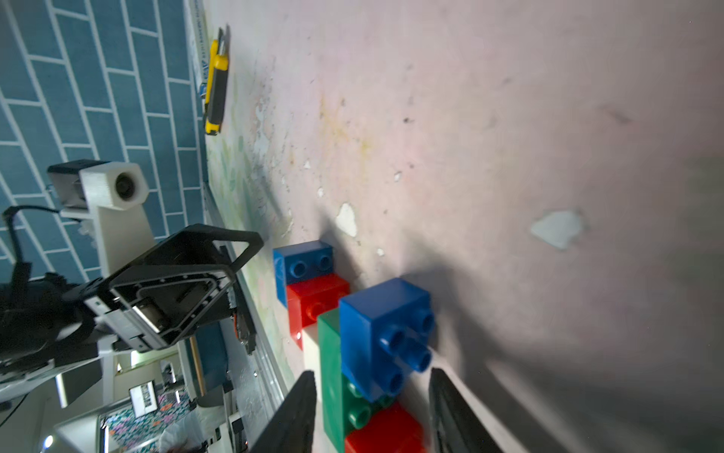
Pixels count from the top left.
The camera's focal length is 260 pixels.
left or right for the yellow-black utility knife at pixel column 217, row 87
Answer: Left!
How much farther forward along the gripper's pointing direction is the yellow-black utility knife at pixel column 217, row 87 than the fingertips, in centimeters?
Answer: About 28.1 cm, forward only.
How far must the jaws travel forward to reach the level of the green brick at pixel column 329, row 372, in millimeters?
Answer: Close to 15 mm.
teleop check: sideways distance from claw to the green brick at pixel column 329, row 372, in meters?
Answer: 0.016 m left, approximately.
